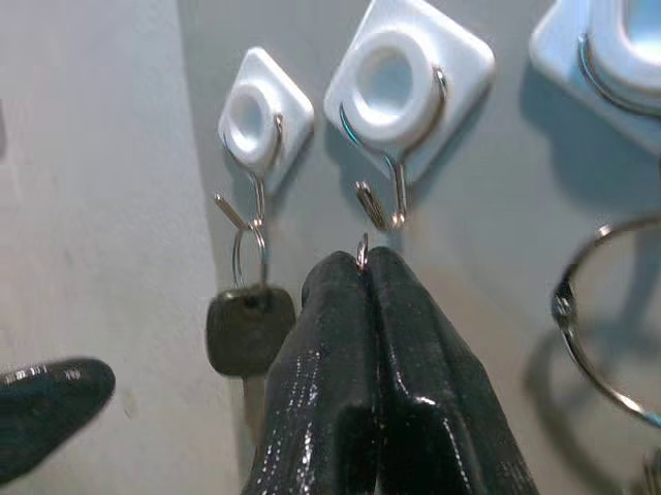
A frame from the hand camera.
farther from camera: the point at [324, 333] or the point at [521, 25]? The farther one is the point at [521, 25].
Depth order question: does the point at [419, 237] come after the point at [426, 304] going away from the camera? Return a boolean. True
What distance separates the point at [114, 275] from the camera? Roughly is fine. Approximately 29 cm.
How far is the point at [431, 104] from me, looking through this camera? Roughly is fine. It's roughly 10 cm from the lens.
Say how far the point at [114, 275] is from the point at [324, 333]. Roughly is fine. It comes to 27 cm.
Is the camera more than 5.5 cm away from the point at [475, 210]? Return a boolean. True
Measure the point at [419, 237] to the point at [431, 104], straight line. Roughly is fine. Just about 4 cm.
